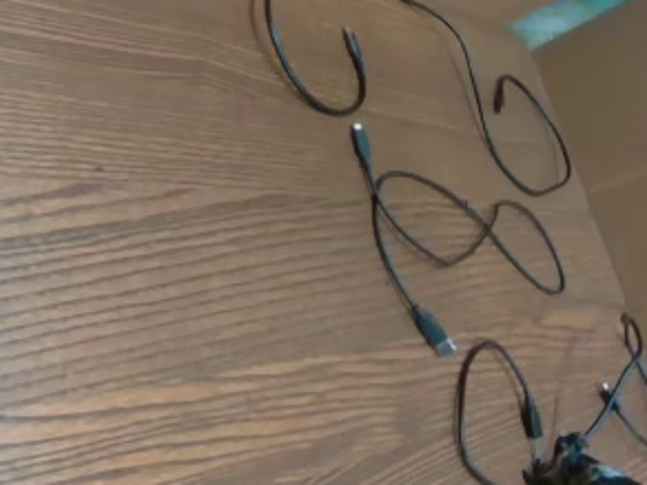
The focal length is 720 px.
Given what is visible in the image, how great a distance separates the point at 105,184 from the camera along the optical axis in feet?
1.346

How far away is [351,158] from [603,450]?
412 mm

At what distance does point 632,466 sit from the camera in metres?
0.821

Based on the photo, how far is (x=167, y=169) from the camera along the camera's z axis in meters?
0.452

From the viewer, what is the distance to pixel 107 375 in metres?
0.371

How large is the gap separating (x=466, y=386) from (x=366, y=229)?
0.519ft

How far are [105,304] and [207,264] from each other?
8.5 centimetres

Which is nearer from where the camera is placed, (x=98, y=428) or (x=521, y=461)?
(x=98, y=428)

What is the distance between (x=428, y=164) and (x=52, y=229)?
0.424 m

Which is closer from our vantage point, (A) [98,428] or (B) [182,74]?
(A) [98,428]

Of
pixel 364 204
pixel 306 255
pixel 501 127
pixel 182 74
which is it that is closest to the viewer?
pixel 182 74

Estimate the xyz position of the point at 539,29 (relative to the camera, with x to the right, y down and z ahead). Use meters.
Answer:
(0.286, -0.289, 1.029)

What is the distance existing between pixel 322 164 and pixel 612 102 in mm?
565

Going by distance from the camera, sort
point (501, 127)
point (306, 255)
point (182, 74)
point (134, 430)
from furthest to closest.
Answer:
1. point (501, 127)
2. point (306, 255)
3. point (182, 74)
4. point (134, 430)

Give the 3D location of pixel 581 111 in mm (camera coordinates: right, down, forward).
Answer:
(334, -174, 1016)

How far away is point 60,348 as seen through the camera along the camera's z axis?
0.355 metres

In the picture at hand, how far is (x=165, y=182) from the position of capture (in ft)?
1.466

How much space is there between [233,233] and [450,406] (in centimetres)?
24.5

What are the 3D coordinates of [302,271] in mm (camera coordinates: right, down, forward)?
(-17, 20, 520)

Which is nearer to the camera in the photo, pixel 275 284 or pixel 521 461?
pixel 275 284

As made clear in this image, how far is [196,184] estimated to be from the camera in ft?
1.532

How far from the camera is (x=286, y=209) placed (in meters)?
0.530

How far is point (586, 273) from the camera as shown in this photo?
0.908 meters
